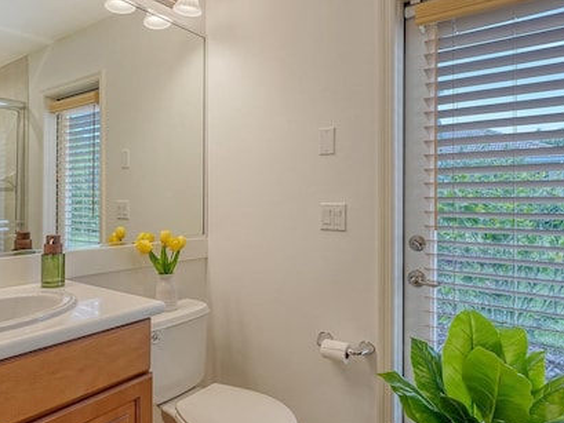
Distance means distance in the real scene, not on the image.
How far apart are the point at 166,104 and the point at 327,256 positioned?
1021 mm

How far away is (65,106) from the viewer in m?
1.49

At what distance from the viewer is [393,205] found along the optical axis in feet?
5.11

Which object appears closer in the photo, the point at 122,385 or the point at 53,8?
the point at 122,385

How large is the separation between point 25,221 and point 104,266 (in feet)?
1.08

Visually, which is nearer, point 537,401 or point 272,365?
point 537,401

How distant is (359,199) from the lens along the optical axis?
162 centimetres

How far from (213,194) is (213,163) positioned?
156mm

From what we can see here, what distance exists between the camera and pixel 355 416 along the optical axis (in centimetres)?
165

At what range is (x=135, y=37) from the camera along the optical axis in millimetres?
1737

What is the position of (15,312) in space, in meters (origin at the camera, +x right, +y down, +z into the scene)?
(-0.77, 0.29, 1.15)

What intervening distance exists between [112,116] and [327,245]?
3.41ft

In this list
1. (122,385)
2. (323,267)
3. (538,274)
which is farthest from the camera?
(323,267)

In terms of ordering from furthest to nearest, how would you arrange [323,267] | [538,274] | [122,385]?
[323,267] > [538,274] > [122,385]

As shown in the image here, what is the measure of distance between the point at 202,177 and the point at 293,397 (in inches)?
42.8

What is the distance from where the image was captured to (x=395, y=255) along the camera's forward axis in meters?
1.57

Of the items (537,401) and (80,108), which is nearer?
(537,401)

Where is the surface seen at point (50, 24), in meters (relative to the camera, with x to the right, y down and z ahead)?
(-0.83, -0.67, 1.42)

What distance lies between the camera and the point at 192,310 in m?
1.64

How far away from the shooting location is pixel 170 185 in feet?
6.24

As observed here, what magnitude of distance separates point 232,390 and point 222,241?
672mm

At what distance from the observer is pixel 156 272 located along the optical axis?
5.71 feet

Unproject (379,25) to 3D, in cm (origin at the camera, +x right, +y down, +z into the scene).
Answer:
(36, -69, 155)
